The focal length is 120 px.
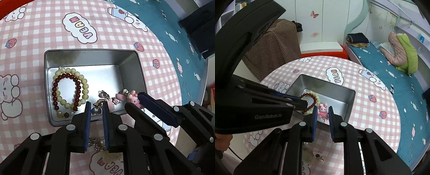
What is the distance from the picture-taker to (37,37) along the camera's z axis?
0.602ft

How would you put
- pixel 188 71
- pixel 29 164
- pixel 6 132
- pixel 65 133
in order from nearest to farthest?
pixel 29 164 < pixel 65 133 < pixel 6 132 < pixel 188 71

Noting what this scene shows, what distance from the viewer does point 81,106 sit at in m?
0.192

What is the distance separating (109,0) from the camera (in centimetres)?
67.6

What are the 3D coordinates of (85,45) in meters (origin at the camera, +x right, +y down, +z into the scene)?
(-0.045, -0.085, 0.222)

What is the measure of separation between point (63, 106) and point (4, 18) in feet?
0.823

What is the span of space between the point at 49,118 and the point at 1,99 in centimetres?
11.9

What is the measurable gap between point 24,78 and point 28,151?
15.4 centimetres

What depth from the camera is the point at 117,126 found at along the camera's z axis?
0.083 m

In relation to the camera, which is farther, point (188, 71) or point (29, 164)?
point (188, 71)

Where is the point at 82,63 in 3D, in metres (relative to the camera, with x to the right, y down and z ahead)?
(-0.043, -0.041, 0.197)

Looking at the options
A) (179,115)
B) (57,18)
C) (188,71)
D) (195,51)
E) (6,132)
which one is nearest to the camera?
(179,115)

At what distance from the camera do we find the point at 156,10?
3.043 ft

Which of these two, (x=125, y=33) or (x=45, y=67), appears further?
(x=125, y=33)

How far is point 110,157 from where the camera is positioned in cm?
19.5

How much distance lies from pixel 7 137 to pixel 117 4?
3.083ft

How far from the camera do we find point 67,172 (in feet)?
0.156

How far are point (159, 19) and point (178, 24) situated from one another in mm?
422

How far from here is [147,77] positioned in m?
0.270

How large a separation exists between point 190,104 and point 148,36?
263mm

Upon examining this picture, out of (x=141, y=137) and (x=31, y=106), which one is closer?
(x=141, y=137)

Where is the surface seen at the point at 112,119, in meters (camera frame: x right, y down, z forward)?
(0.004, 0.026, 0.094)

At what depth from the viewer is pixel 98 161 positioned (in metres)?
0.187
